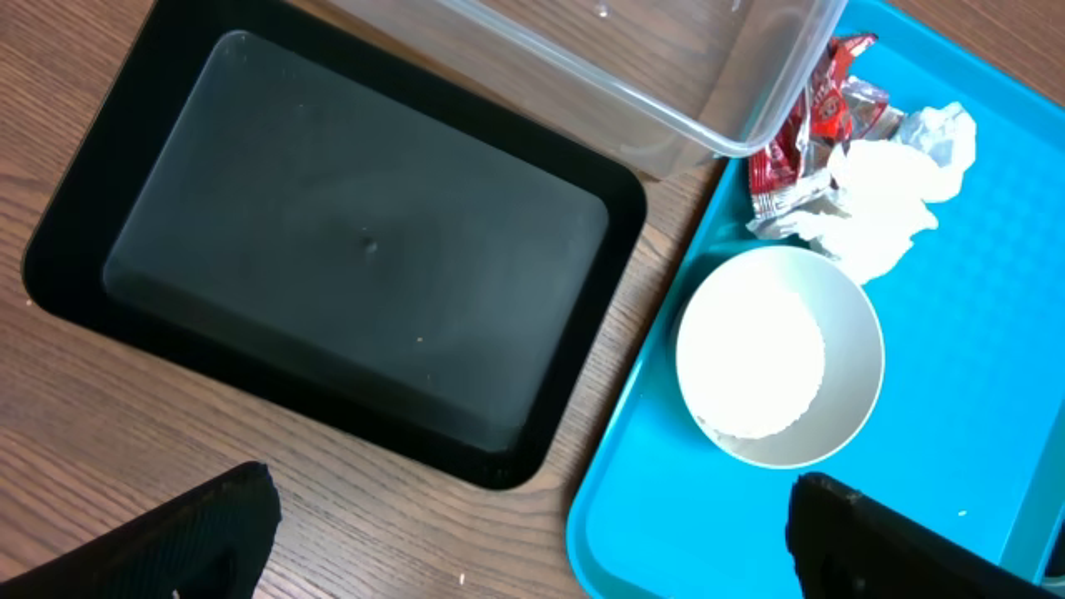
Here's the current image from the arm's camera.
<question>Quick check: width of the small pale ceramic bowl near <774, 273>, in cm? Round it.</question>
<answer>It's about 12 centimetres across.</answer>
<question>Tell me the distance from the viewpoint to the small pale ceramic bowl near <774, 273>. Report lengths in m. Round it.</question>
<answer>I'd say 0.32 metres.</answer>
